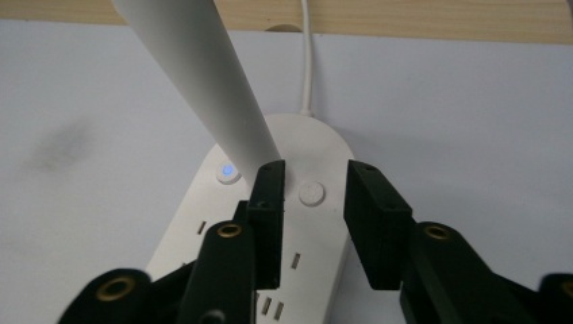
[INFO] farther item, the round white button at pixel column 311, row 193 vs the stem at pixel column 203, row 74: the round white button
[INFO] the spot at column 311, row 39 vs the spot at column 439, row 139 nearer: the spot at column 439, row 139
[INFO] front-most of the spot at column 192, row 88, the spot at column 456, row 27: the spot at column 192, row 88
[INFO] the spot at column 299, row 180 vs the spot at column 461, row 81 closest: the spot at column 299, row 180
